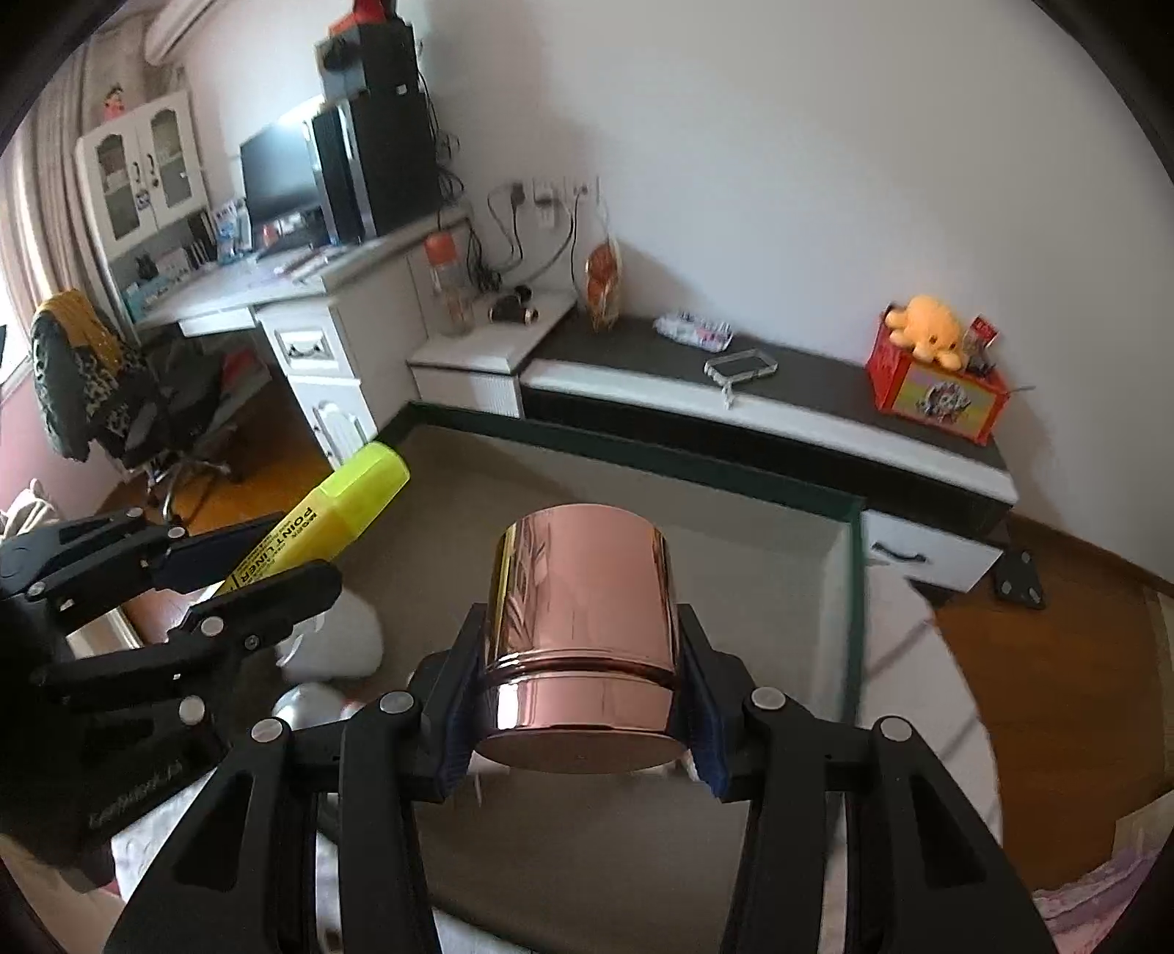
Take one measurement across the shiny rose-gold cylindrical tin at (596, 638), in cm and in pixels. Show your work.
True size ≈ 4.1 cm
Edges: (485, 638), (679, 638)
Apparent size = 679 − 485 = 194 px
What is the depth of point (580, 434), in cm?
24.8
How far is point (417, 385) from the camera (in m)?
1.06
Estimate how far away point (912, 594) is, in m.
0.22
